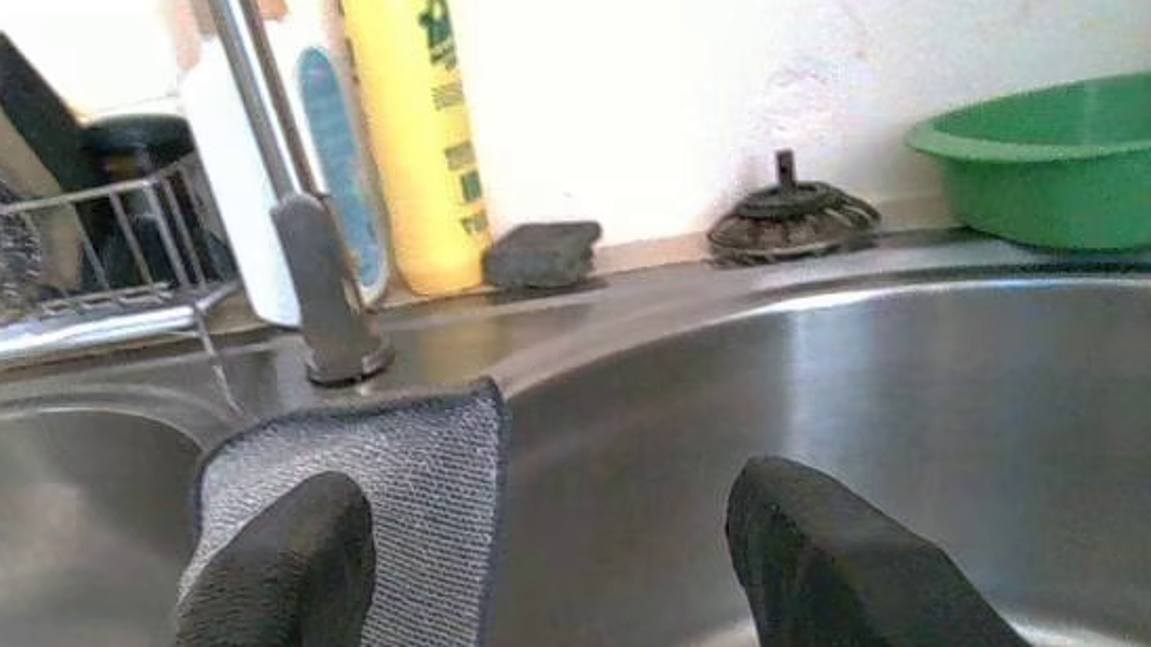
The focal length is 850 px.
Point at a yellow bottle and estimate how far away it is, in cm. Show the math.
Pixel: (398, 17)
Opposite edges: (367, 124), (464, 106)
Size in pixels = sqrt((464 - 367)**2 + (124 - 106)**2) = 99 px
True size ~ 4.5 cm
Depth = focal length * true size / size in pixels = 850 * 4.5 / 99 = 38.6 cm
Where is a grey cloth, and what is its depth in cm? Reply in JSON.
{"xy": [425, 454], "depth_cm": 29.1}
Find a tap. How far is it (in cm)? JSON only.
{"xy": [345, 349], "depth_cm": 32.1}
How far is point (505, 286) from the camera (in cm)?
41.2
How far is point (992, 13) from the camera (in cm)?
37.6
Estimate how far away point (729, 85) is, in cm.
40.3
